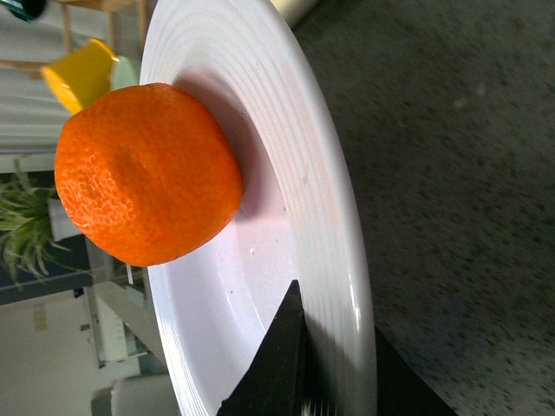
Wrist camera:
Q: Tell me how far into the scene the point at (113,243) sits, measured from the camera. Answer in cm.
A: 12.3 centimeters
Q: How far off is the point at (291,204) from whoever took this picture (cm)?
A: 7.9 centimeters
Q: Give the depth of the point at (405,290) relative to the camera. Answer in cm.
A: 16.6 centimeters
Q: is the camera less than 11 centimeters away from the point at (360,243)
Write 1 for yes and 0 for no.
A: 1
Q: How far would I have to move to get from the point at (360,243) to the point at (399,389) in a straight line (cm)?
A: 3.0 centimeters
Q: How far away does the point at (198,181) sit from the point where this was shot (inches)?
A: 4.9 inches
